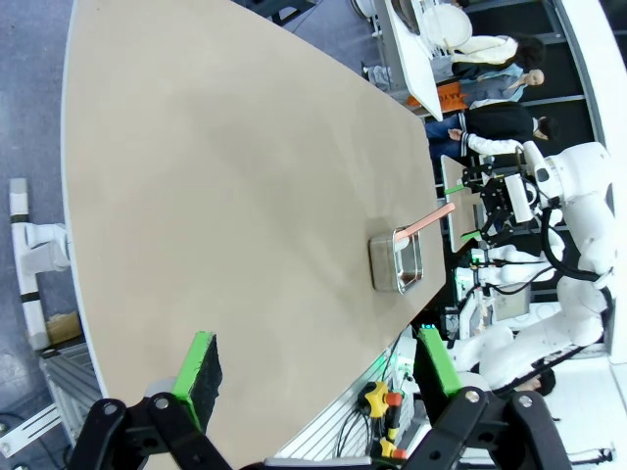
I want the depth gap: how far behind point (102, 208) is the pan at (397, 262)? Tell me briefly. The pan at (397, 262) is farther from the camera than point (102, 208) by 39.5 cm.
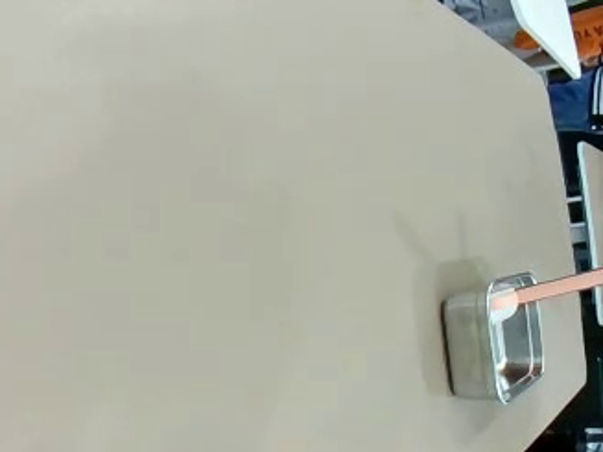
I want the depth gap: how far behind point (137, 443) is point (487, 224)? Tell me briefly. Point (487, 224) is farther from the camera than point (137, 443) by 48.4 cm.
